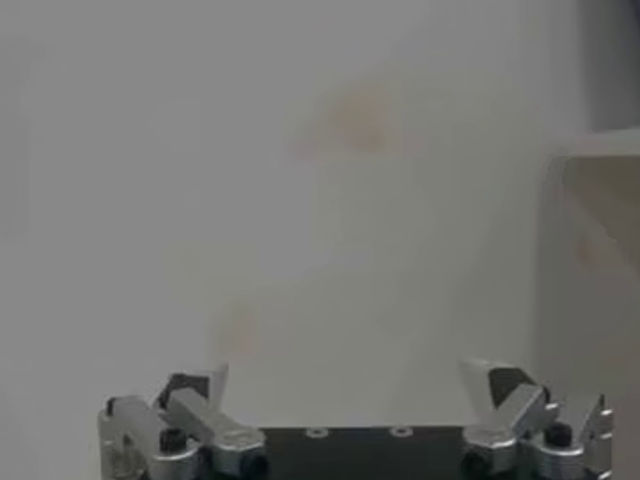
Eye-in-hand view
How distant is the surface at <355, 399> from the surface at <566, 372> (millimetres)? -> 234
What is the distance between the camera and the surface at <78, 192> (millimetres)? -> 564
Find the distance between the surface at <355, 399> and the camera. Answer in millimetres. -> 611
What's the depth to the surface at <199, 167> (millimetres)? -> 576
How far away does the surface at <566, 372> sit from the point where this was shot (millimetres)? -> 636
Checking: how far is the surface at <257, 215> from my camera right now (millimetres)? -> 586
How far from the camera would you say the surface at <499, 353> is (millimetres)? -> 626
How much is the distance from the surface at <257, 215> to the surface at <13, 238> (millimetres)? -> 237
